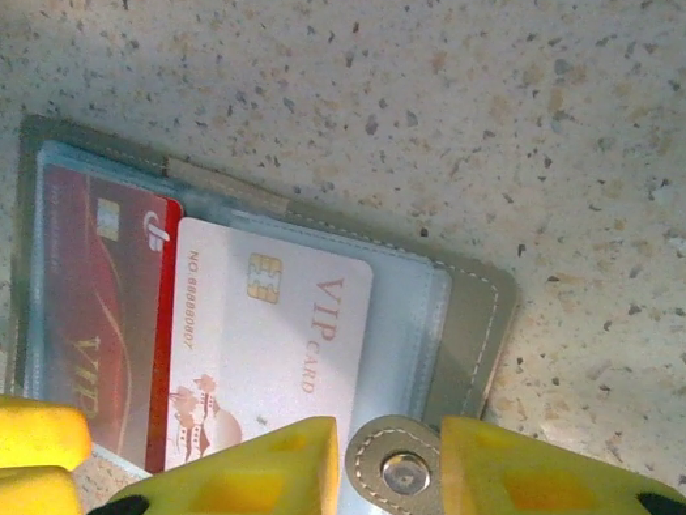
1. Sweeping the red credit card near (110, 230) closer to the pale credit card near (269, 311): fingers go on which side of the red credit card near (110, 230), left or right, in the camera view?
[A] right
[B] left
B
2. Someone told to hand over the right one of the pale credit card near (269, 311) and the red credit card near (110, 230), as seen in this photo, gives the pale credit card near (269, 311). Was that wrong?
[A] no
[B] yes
A
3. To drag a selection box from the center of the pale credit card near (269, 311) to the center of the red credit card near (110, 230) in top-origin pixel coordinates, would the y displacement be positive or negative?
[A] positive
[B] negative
B
